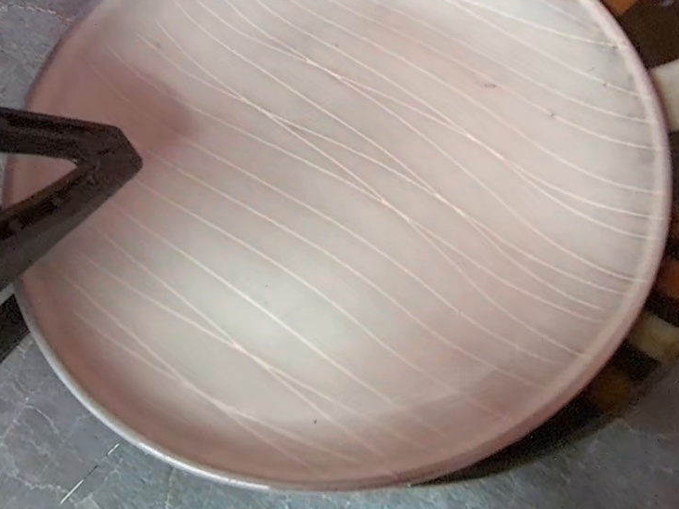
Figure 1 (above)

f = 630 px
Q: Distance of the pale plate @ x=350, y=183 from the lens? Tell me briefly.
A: I'd say 21.6 centimetres.
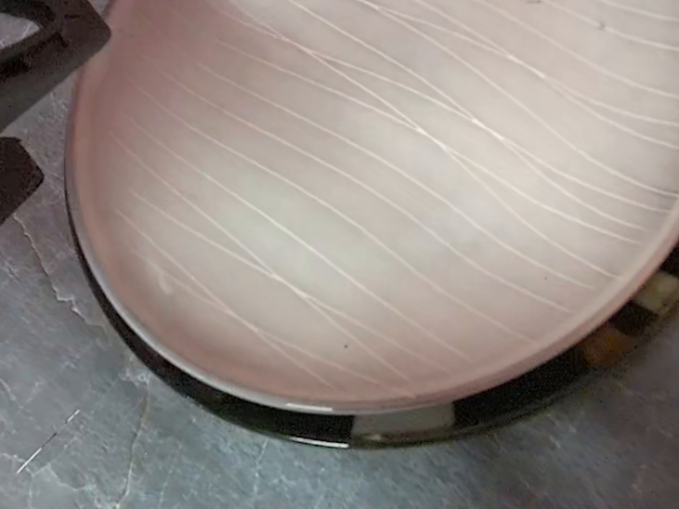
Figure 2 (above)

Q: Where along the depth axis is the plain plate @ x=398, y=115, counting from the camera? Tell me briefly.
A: It's 20.5 centimetres away.
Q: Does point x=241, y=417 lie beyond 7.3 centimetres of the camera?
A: yes
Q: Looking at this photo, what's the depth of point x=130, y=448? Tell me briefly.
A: Depth: 20.9 centimetres.
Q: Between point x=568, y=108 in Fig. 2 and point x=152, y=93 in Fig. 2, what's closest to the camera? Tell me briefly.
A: Pretty sure it's point x=568, y=108 in Fig. 2.
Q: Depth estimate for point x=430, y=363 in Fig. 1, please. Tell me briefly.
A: The depth is 18.6 centimetres.
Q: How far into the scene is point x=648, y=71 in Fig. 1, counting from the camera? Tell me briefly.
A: I'd estimate 20.6 centimetres.
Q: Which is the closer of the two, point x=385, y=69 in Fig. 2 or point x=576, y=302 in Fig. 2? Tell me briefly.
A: Point x=576, y=302 in Fig. 2, I think.
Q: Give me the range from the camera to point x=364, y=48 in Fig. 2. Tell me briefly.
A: Estimated at 21.7 centimetres.
